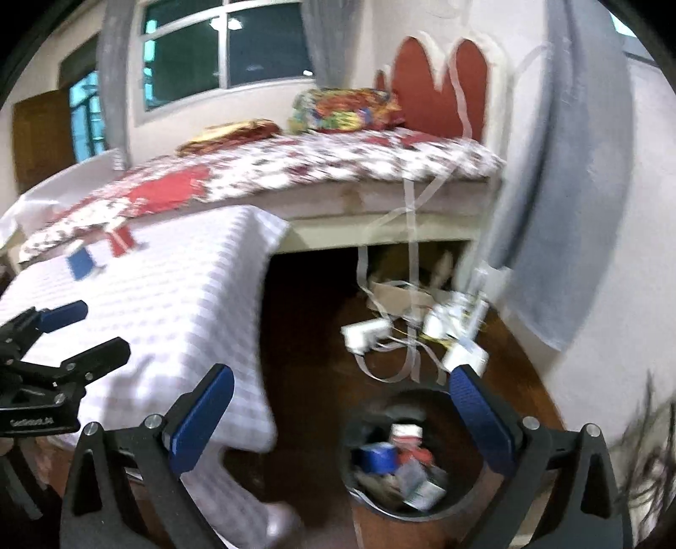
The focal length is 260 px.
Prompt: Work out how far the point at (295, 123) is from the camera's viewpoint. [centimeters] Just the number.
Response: 125.0

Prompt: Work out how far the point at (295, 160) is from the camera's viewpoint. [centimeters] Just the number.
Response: 56.2

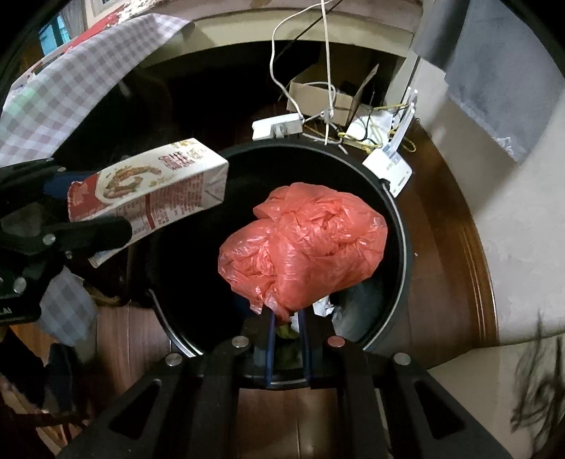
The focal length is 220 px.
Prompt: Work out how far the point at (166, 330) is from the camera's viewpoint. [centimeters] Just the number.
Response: 14.2

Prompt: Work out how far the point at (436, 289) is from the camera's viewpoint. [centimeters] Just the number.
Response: 38.4

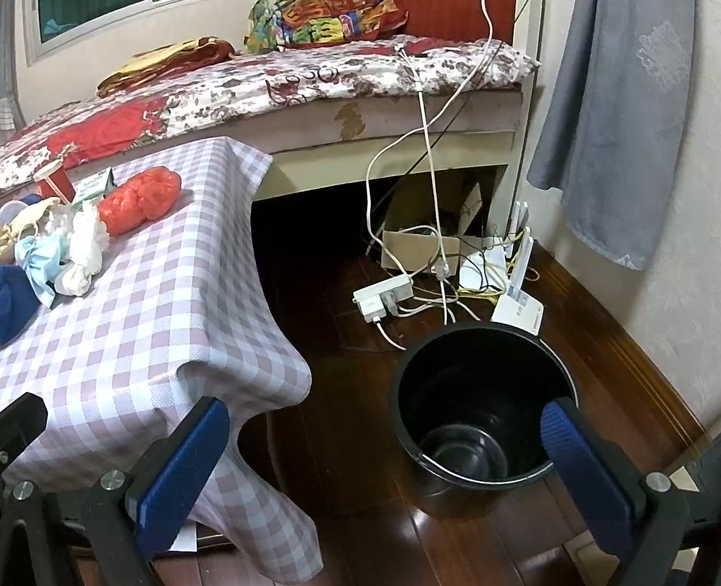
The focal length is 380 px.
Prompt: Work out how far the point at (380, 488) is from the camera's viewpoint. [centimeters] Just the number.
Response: 55.3

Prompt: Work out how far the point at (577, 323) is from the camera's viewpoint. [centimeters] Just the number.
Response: 77.7

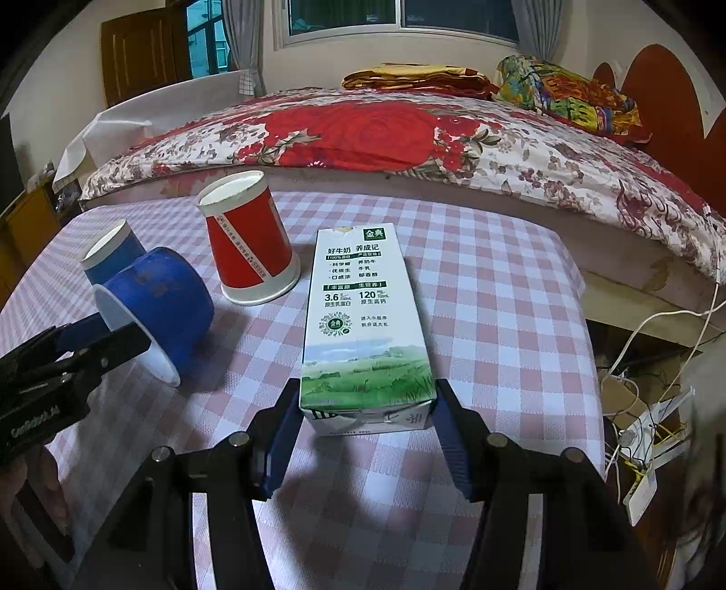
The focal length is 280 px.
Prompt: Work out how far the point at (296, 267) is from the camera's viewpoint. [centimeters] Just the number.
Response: 20.4

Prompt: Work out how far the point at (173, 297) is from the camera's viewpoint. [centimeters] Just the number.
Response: 11.7

